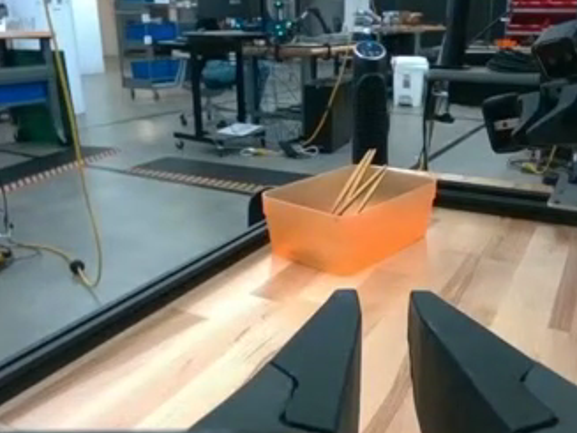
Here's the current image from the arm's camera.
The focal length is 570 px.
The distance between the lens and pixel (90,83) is 5.94 m.
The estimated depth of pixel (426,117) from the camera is 1.22 m.
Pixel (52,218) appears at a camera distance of 3.38 m.
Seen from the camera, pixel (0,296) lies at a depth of 2.48 m.
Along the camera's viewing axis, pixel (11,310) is 2.36 m out.
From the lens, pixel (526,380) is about 0.07 m away.
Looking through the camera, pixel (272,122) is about 5.20 m away.
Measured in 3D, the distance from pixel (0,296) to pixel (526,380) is 2.73 m.
